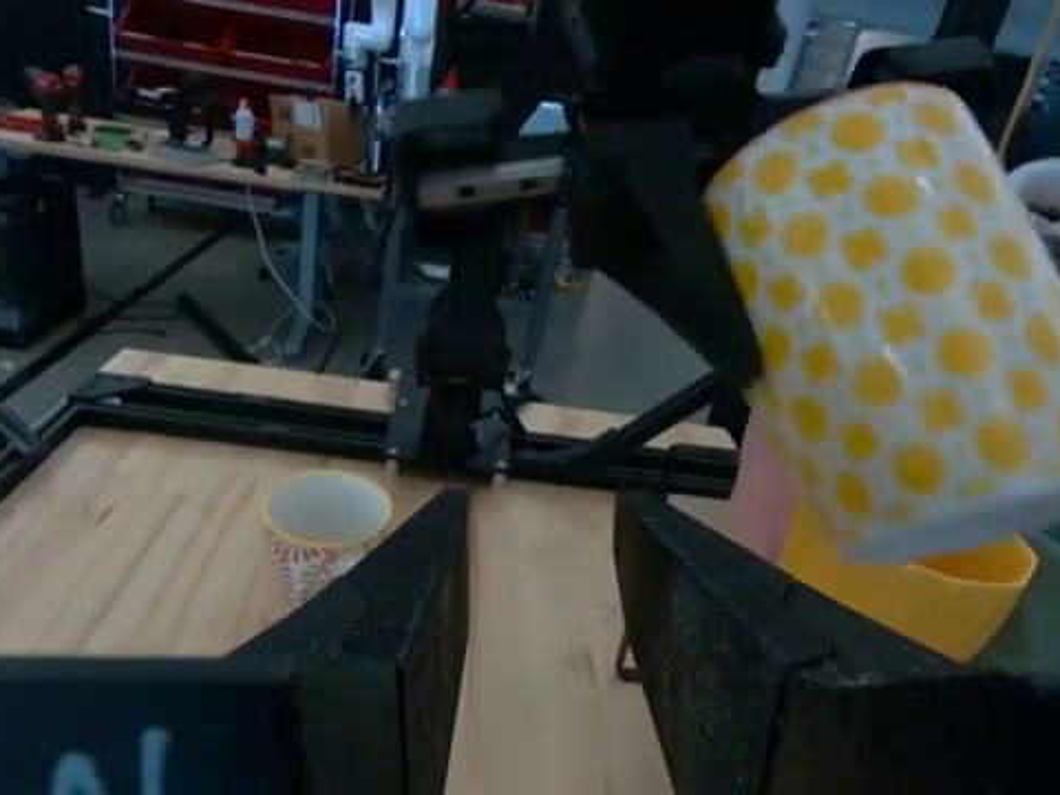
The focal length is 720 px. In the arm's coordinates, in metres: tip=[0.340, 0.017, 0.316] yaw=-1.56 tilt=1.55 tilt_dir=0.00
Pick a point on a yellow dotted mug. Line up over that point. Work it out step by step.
Yellow dotted mug: pixel (933, 387)
Spot straight below the gripper: below the picture
Gap right in the picture: about 0.093 m
Gap up in the picture: about 0.060 m
Picture right, in the arm's axes = (cos(yaw), sin(yaw)) = (cos(-1.56), sin(-1.56)) = (0.011, -1.000)
Picture up, in the arm's axes = (-sin(yaw), cos(yaw)) = (1.000, 0.011)
Move = gap right * picture right + gap up * picture up = 0.093 * (0.011, -1.000) + 0.060 * (1.000, 0.011) = (0.061, -0.092) m
New position = tip + move = (0.340, 0.017) + (0.061, -0.092) = (0.401, -0.075) m
Distance to move = sqrt(0.061^2 + (-0.092)^2) = 0.110 m
Lined up before the move (within 0.02 m)? 0.110 >= 0.02, so no
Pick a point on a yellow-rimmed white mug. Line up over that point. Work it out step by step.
Yellow-rimmed white mug: pixel (323, 509)
Spot straight below the gripper: below the picture
Gap right in the picture: about -0.095 m
Gap up in the picture: about 0.335 m
Picture right, in the arm's axes = (cos(yaw), sin(yaw)) = (cos(-1.56), sin(-1.56)) = (0.011, -1.000)
Picture up, in the arm's axes = (-sin(yaw), cos(yaw)) = (1.000, 0.011)
Move = gap right * picture right + gap up * picture up = -0.095 * (0.011, -1.000) + 0.335 * (1.000, 0.011) = (0.334, 0.099) m
New position = tip + move = (0.340, 0.017) + (0.334, 0.099) = (0.674, 0.116) m
Distance to move = sqrt(0.334^2 + 0.099^2) = 0.348 m
Lined up before the move (within 0.02 m)? 0.348 >= 0.02, so no
